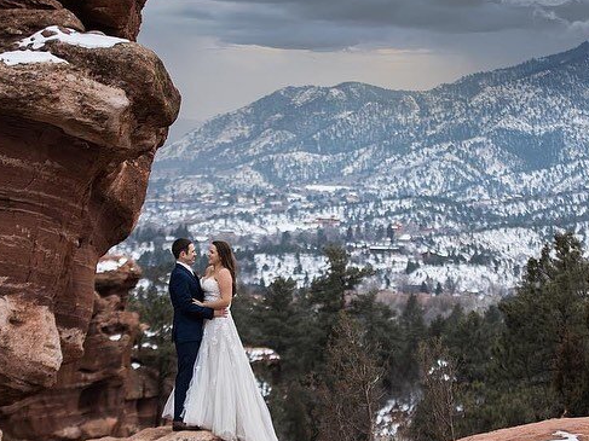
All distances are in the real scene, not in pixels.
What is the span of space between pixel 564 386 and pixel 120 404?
1281 centimetres

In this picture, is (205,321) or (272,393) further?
(272,393)

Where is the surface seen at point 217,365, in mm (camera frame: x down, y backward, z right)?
(1786, -10087, -950)

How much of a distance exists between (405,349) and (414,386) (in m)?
3.24

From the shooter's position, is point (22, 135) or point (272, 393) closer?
point (22, 135)

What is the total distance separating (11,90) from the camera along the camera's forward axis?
8.20m

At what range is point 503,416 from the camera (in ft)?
79.0

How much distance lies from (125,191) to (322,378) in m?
32.9

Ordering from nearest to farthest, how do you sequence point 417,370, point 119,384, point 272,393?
point 119,384, point 272,393, point 417,370

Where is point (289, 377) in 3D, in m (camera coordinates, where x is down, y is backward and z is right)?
(9.13, -47.46, -0.27)

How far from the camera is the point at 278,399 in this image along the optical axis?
39939mm

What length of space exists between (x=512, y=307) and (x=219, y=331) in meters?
23.9

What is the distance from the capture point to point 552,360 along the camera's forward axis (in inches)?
1182

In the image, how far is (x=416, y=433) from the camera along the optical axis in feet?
103

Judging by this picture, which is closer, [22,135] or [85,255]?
[22,135]

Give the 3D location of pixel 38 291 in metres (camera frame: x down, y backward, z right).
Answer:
(0.78, -9.06, -2.81)

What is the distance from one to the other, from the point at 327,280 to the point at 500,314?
3111cm

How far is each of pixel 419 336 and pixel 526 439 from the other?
50088mm

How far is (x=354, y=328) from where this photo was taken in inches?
1503

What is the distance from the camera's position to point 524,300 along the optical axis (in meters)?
32.0

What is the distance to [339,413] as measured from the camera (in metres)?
26.9

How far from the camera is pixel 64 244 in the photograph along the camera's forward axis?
9.54m

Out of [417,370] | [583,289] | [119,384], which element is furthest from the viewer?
[417,370]
